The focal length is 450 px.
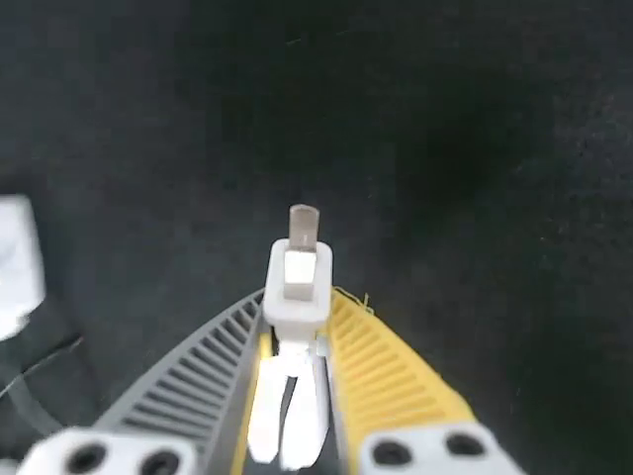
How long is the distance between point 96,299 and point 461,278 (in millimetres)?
158

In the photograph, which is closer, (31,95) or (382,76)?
(382,76)

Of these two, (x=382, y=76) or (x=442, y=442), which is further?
(x=382, y=76)

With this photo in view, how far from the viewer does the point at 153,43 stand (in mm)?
176

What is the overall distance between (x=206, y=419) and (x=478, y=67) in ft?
0.447

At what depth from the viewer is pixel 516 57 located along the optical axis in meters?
0.149

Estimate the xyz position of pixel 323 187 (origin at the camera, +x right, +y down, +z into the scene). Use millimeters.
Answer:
(7, -17, 172)

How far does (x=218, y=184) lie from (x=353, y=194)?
55 millimetres

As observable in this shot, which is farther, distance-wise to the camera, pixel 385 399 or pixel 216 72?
pixel 216 72

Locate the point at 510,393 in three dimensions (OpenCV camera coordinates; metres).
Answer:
(0.078, 0.061, 0.172)

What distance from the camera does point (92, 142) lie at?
0.625 ft

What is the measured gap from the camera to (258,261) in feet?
0.605

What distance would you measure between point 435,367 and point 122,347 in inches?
5.46

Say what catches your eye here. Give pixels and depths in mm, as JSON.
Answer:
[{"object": "white block", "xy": [18, 262], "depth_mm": 210}, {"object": "small white two-prong plug", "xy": [297, 281], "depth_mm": 109}]

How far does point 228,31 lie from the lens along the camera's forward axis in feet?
0.553

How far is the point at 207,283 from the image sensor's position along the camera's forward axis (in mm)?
191

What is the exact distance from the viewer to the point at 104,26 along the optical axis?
179mm

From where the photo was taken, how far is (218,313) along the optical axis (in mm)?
193
